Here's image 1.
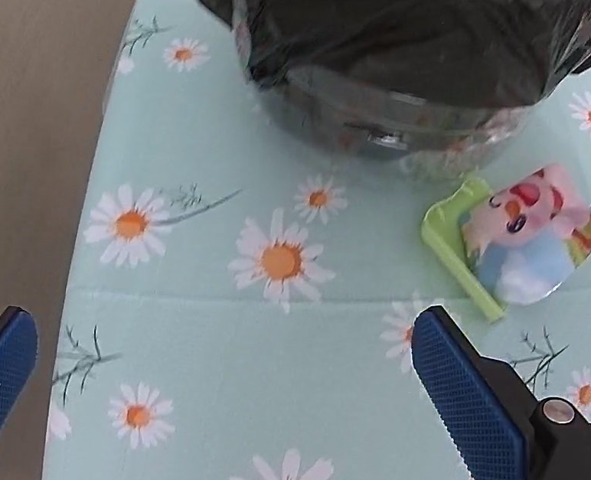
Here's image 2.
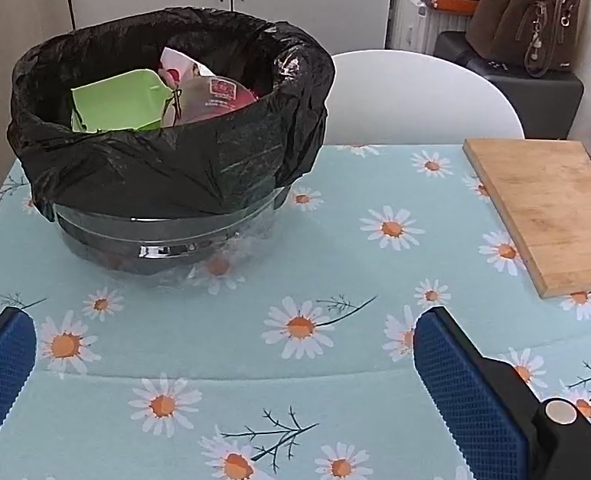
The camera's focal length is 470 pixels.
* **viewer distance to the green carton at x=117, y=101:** 0.393 m
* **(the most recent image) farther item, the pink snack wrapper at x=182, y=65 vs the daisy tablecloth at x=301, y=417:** The pink snack wrapper
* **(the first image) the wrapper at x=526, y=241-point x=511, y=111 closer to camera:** Point x=511, y=111
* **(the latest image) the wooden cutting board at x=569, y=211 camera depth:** 0.503 m
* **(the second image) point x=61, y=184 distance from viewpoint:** 0.291 m
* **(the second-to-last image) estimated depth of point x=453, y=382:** 0.095 m
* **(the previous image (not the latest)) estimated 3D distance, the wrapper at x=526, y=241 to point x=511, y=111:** 0.087 m
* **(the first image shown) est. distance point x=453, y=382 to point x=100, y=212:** 0.278 m
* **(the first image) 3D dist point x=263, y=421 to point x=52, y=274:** 0.558 m
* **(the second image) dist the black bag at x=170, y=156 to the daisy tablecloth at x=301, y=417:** 0.215 m
